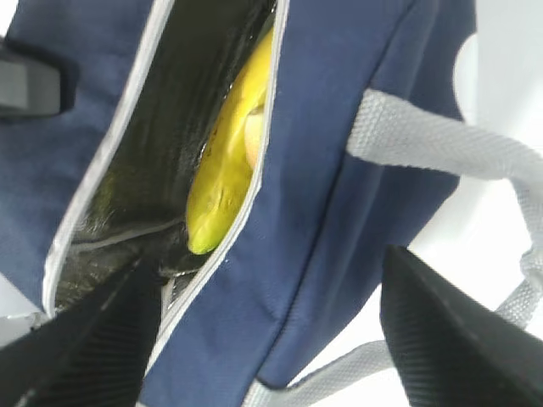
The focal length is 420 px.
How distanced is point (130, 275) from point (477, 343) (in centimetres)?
7.4

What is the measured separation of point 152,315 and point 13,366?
0.046 m

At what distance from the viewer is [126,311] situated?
0.094 metres

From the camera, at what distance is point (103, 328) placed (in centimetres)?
8.3

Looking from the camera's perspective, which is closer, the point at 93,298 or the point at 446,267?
the point at 93,298

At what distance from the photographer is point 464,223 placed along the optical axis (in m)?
0.262

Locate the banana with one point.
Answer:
(227, 182)

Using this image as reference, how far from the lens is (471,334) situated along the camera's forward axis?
0.075 m

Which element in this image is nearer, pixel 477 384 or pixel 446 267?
pixel 477 384

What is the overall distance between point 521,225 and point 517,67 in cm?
9.4

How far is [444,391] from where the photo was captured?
8.1 centimetres

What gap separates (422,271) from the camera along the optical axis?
3.91 inches

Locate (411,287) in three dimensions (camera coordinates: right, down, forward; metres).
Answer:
(0.032, 0.023, 0.096)

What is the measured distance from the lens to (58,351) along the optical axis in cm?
7.1

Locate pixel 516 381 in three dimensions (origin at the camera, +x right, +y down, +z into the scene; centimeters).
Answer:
(3.5, 2.8, 6.0)

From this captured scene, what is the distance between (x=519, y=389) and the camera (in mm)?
58

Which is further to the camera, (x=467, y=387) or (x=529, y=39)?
(x=529, y=39)

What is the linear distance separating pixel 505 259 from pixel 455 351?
7.85 inches
